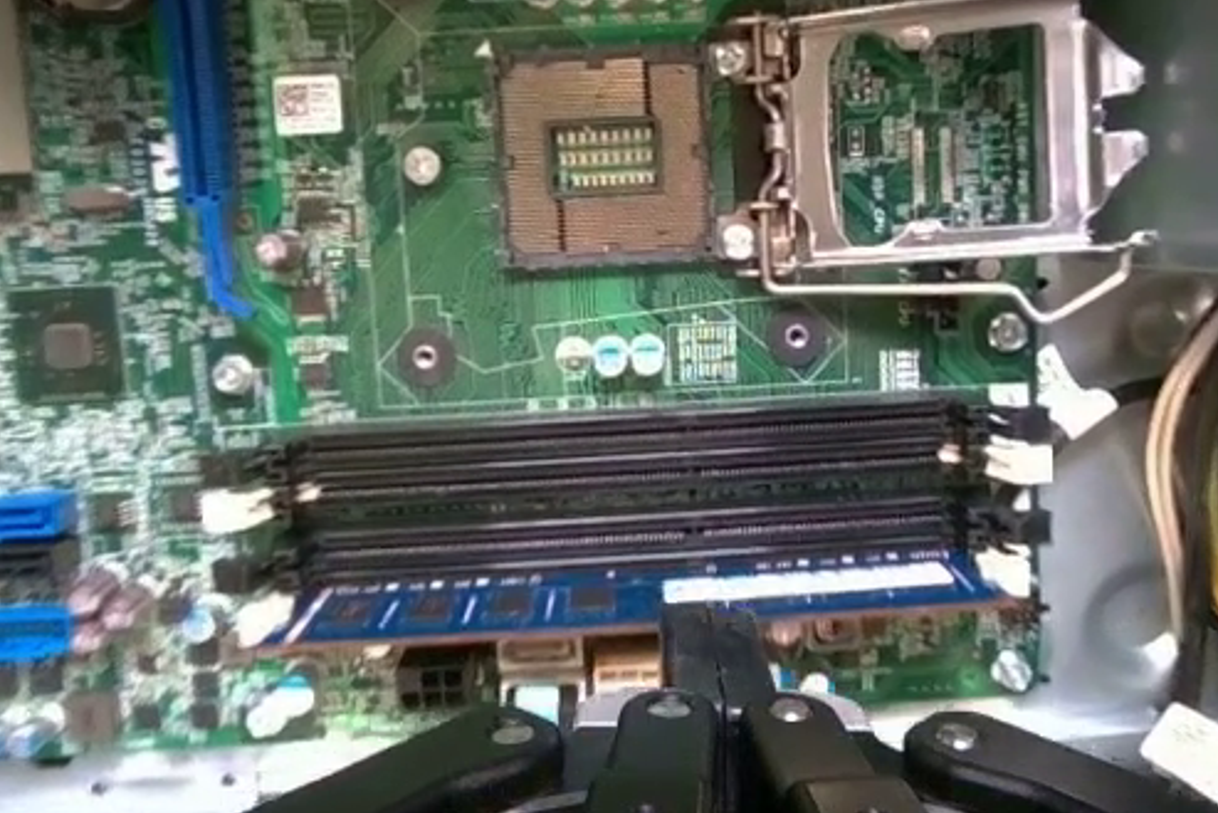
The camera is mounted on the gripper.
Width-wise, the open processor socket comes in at 4.0 centimetres.
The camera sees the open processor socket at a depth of 19.4 centimetres.
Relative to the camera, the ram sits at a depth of 18.9 centimetres.
